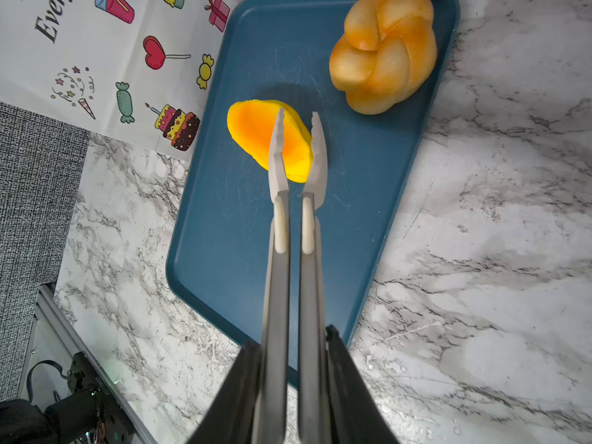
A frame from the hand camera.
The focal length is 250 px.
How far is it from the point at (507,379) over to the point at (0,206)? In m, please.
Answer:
0.821m
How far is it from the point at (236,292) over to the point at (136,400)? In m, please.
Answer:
0.276m
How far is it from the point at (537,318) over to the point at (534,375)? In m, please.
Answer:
0.039m
